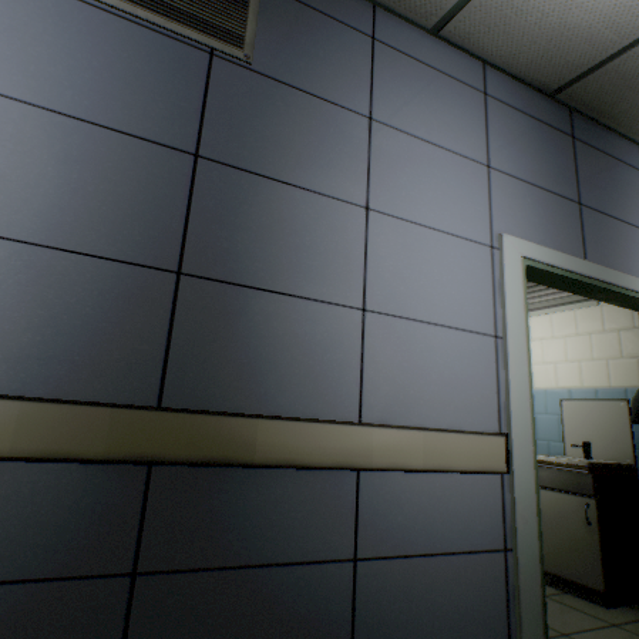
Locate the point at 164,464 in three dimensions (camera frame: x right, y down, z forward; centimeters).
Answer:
(-50, 46, 147)

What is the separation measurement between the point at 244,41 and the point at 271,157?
538 millimetres

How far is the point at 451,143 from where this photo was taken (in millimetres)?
2478

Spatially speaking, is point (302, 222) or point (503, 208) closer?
point (302, 222)

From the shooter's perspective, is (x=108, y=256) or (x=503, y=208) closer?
(x=108, y=256)

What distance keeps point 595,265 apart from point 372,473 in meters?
2.02

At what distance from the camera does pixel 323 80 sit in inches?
82.8

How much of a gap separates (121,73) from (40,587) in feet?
5.66

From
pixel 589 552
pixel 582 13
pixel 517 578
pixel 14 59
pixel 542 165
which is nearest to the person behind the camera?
pixel 14 59

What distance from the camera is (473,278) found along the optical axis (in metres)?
2.39

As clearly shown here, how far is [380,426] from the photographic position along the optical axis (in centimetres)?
191

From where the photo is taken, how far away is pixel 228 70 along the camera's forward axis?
1856 millimetres

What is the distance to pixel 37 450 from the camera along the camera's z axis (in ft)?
4.28

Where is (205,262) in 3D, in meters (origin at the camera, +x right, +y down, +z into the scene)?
(-0.43, -0.22, 1.69)

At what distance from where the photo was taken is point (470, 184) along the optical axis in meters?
2.50

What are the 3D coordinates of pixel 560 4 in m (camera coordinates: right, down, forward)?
(1.24, -1.63, 2.32)

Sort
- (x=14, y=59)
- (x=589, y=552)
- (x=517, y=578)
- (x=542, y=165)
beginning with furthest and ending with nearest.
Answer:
(x=589, y=552)
(x=542, y=165)
(x=517, y=578)
(x=14, y=59)

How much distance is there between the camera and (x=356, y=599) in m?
1.80

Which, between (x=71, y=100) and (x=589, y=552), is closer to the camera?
(x=71, y=100)

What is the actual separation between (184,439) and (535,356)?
14.1 ft

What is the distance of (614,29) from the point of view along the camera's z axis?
2.46 metres

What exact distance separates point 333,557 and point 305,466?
0.37m

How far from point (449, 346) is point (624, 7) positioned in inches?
77.5
